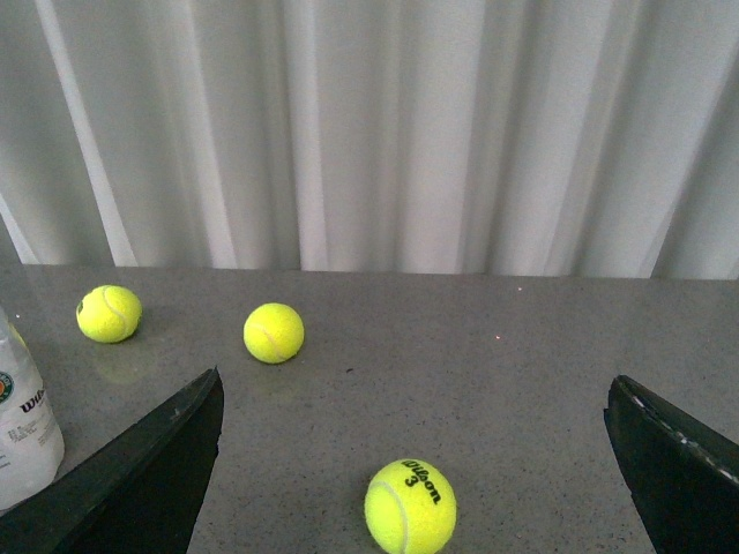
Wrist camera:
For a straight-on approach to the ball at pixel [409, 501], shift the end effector 1 inch to the right and 8 inches down.
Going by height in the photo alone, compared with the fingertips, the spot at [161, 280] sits higher.
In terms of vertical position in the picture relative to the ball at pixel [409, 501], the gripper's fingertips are further up.
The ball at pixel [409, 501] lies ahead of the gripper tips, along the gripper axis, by 5 inches.
